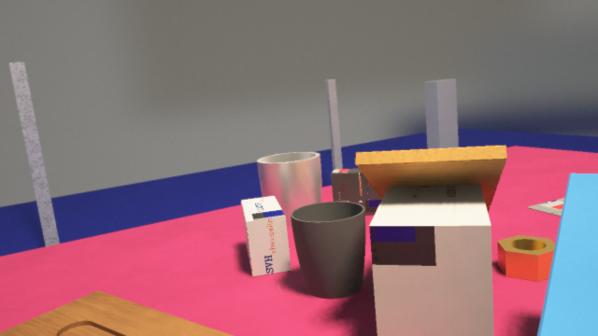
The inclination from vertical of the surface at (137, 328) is 90°.
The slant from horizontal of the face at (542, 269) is 90°.
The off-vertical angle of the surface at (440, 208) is 90°.
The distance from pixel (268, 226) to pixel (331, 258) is 7.9 centimeters.
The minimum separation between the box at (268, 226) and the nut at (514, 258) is 16.8 centimeters.
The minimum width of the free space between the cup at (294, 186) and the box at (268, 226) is 5.0 centimeters.
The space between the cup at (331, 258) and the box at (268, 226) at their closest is 2.3 centimeters.
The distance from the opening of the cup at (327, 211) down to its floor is 5.7 centimeters.
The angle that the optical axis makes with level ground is 10°.
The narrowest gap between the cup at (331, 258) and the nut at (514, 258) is 10.3 centimeters.
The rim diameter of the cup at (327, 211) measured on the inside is 5.3 centimeters.
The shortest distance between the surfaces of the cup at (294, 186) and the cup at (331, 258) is 13.6 centimeters.
